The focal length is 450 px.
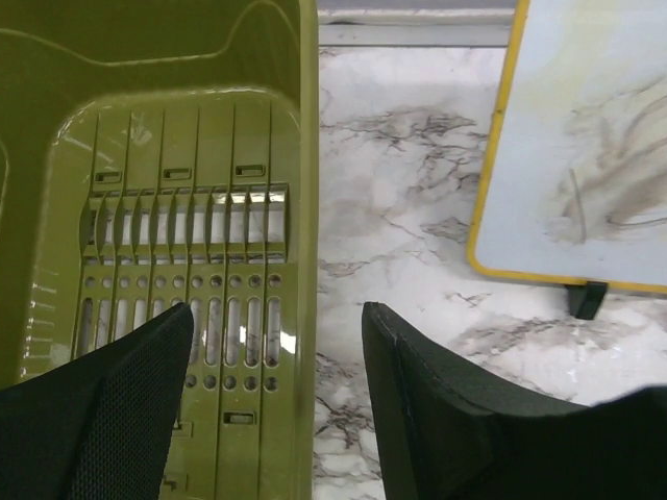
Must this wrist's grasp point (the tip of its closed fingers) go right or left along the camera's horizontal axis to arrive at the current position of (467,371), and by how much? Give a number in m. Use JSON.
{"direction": "right", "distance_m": 0.045}

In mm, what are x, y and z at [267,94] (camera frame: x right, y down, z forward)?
(-56, -130, 375)

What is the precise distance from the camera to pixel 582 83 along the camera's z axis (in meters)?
0.26

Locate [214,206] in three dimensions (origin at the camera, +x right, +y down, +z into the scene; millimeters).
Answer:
(-98, -35, 364)

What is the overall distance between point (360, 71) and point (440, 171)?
0.12 metres

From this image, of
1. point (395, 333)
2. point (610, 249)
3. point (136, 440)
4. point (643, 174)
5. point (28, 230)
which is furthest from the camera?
point (28, 230)

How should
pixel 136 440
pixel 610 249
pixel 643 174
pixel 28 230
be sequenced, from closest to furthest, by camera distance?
pixel 136 440 → pixel 643 174 → pixel 610 249 → pixel 28 230

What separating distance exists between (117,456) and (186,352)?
2.13 inches

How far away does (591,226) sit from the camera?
304 mm

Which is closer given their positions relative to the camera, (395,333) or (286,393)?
(395,333)

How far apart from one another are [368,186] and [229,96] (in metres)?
0.14

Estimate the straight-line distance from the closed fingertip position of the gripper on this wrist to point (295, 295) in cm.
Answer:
19.8

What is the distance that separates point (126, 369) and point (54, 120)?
0.37m

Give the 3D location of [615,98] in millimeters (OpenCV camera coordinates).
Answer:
(157, -85, 264)

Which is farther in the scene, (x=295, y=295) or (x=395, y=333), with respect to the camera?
(x=295, y=295)

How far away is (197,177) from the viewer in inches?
14.53

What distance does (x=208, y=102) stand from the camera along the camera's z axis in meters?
0.38

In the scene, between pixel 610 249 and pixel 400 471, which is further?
pixel 610 249

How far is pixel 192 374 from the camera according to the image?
1.111ft

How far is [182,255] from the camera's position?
357 millimetres

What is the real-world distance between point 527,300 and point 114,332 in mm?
324

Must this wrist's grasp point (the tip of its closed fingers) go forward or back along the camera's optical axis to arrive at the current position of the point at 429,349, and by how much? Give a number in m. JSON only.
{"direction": "back", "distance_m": 0.046}

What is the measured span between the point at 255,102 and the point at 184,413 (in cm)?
25.5

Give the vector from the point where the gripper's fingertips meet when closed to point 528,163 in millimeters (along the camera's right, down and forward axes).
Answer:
(139, -74, 142)

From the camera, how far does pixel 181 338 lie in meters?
0.13

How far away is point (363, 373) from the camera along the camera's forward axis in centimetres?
34.9

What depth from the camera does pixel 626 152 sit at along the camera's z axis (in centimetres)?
27.8
